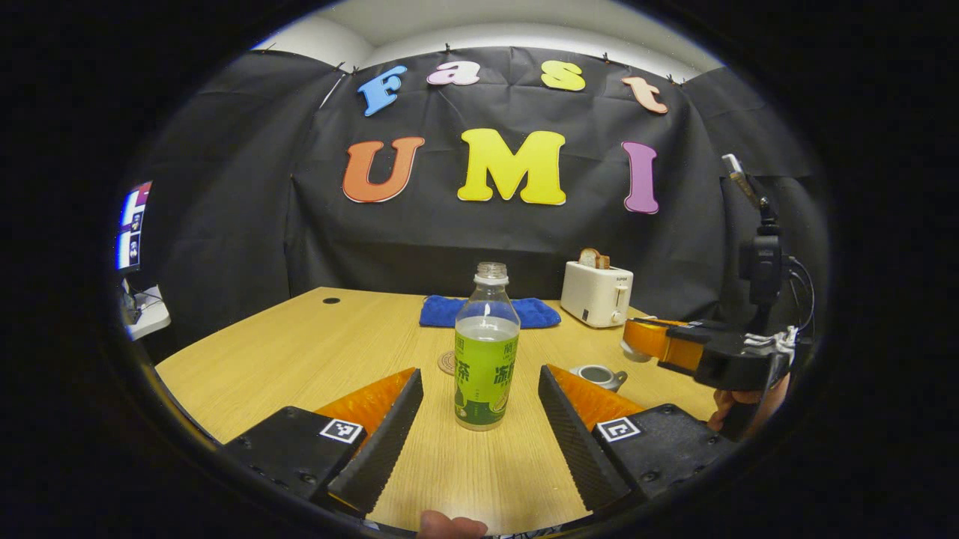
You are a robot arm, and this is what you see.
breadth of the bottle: 0.049 metres
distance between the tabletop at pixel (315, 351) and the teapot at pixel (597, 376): 0.417 metres
